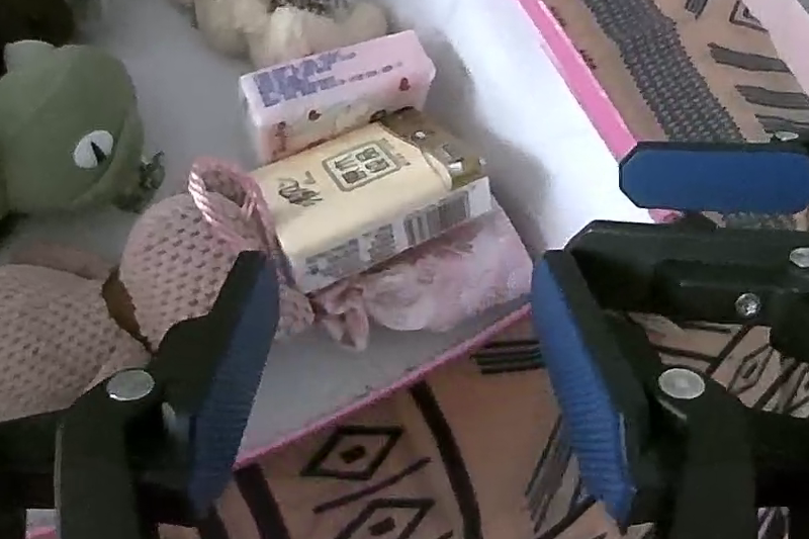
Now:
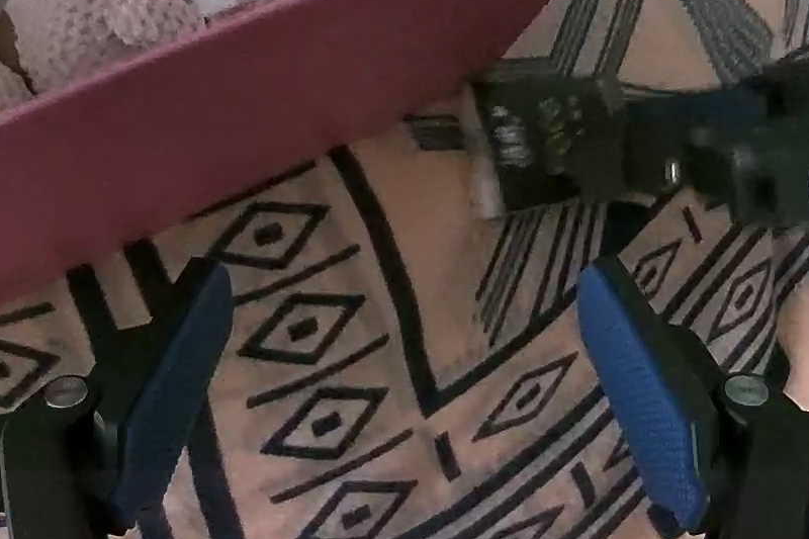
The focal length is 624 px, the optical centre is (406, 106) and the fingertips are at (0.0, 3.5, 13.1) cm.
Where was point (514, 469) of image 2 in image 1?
out of view
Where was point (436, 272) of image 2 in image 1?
[493, 476]
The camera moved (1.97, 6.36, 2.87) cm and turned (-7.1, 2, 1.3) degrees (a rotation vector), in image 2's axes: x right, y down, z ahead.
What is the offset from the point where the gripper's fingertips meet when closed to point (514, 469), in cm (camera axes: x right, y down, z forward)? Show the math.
In image 1: out of view, so can't triangulate
Estimated depth ~ 17.8 cm
Right of the camera ~ 3.5 cm
Down from the camera ~ 11.9 cm
Offset = (right, down, depth) - fingertips = (3.5, 11.9, 17.8) - (0.0, 3.5, 13.1) = (3.5, 8.4, 4.7) cm
If I closed now, would that point be between the fingertips? no
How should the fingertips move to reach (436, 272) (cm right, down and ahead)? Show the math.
In image 1: (493, 476)
Lens distortion: too large to triangulate
Estimated depth ~ 20.5 cm
Right of the camera = (x - centre x) * depth / focal length = (436 - 406) * 20.5 / 624 = 1.0 cm
Down from the camera = (y - centre y) * depth / focal length = (272 - 106) * 20.5 / 624 = 5.5 cm
Offset = (right, down, depth) - fingertips = (1.0, 5.5, 20.5) - (0.0, 3.5, 13.1) = (1.0, 2.0, 7.4) cm
If I closed now, would that point be between the fingertips? no
